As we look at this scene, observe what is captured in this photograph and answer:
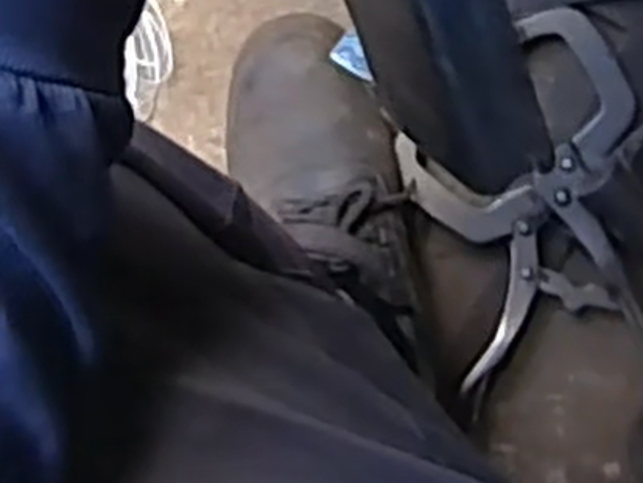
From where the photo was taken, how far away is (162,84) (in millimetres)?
827

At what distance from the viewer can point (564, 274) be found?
2.655 feet

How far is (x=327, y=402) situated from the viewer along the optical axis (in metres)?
0.438

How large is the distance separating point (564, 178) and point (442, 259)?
0.336 feet

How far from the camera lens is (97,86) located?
29.7 cm

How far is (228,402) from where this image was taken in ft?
1.346

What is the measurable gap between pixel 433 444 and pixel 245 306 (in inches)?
3.84

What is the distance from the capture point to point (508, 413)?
33.24 inches

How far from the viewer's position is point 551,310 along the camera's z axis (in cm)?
82.1

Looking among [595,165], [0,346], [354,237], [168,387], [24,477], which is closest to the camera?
[0,346]

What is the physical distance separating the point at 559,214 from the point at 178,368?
445 millimetres

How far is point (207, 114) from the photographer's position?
83.4 centimetres

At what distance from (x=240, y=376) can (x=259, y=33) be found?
427mm

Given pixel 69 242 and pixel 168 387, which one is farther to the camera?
pixel 168 387

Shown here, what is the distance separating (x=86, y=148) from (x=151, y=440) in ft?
0.452

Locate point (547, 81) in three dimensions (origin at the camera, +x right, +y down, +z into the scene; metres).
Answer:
(0.152, -0.107, 0.801)

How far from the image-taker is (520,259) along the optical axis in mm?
802

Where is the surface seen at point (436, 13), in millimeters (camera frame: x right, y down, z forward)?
(35, -69, 362)

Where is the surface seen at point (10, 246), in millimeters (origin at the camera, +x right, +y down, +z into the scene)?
(-77, 1, 301)

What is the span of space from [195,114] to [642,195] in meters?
0.307

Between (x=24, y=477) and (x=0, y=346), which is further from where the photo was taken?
(x=24, y=477)

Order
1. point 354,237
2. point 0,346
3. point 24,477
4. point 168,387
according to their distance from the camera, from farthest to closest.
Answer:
point 354,237 > point 168,387 > point 24,477 > point 0,346

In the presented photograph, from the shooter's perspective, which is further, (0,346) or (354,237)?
(354,237)
